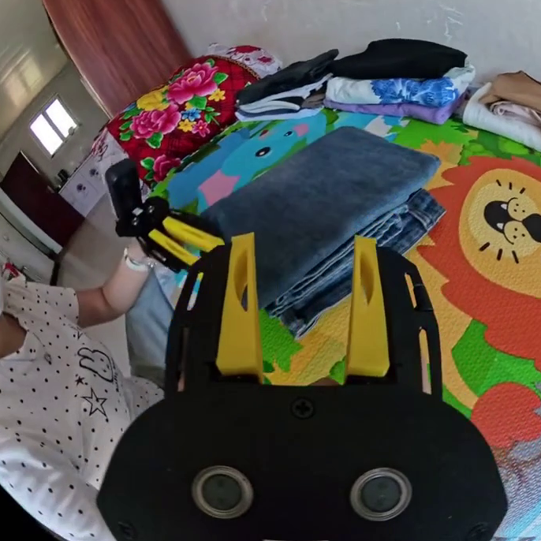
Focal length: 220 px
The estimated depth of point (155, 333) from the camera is 26.6 inches.
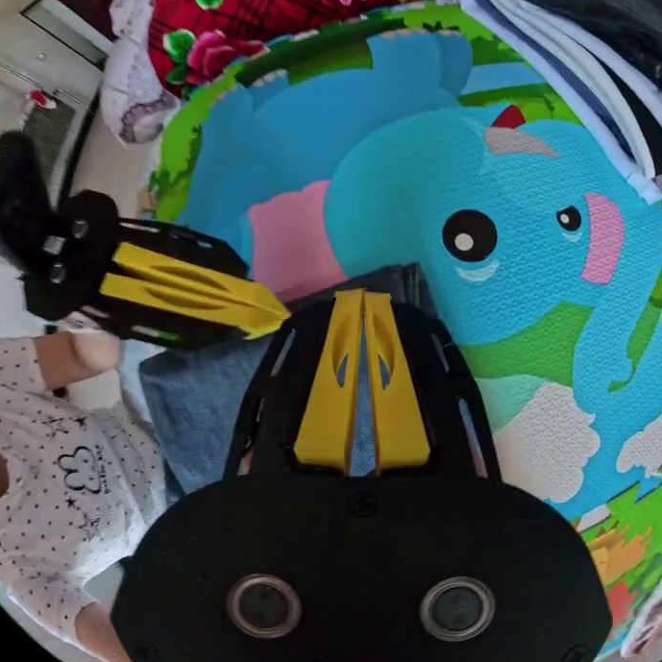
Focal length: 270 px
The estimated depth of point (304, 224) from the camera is 11.9 inches.
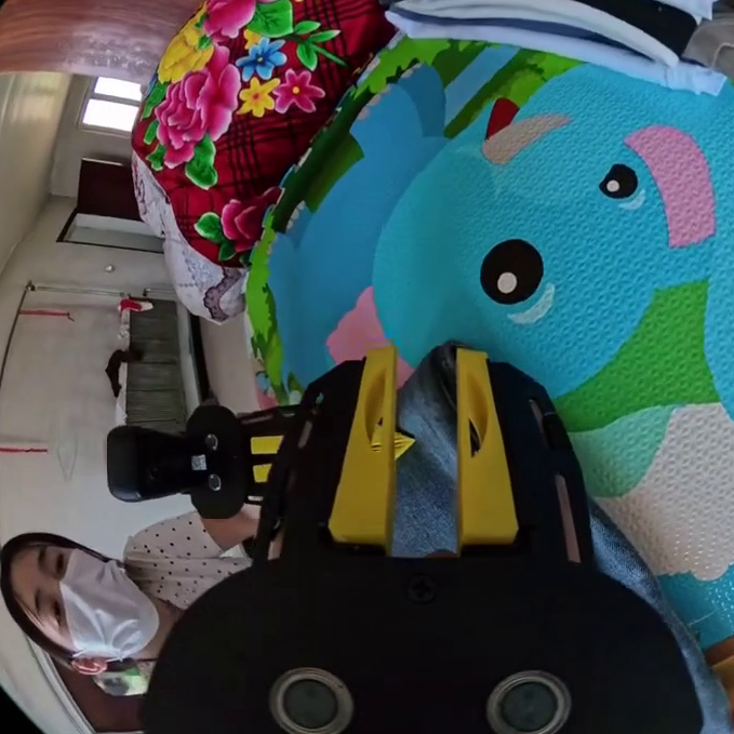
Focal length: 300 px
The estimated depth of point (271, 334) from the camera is 22.6 inches.
